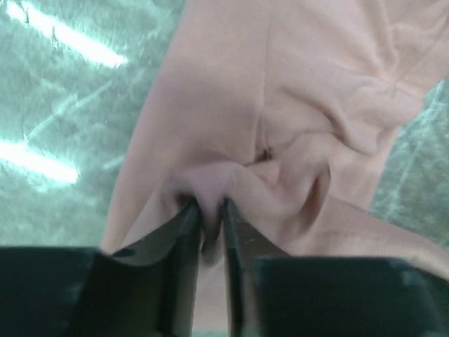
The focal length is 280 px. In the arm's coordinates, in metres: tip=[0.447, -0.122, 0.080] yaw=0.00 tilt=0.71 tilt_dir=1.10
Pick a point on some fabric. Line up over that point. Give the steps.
Fabric: pixel (279, 102)
Spot straight below the gripper: (212, 202)
Gap right in the image ≈ 0.061 m
Gap up in the image ≈ 0.052 m
Image right, in the arm's axes = (cos(yaw), sin(yaw)) = (cos(0.00), sin(0.00)) = (1.000, 0.000)
Image up, in the arm's axes = (-sin(yaw), cos(yaw)) = (0.000, 1.000)
Move = gap right × image right + gap up × image up = 0.061 × (1.000, 0.000) + 0.052 × (0.000, 1.000) = (0.061, 0.052) m
Goal = tip + move = (0.447, -0.122) + (0.061, 0.052) = (0.508, -0.070) m
Length of the move = √(0.061² + 0.052²) = 0.080 m
Lined up to begin with (within 0.02 m)? 0.080 ≥ 0.02, so no
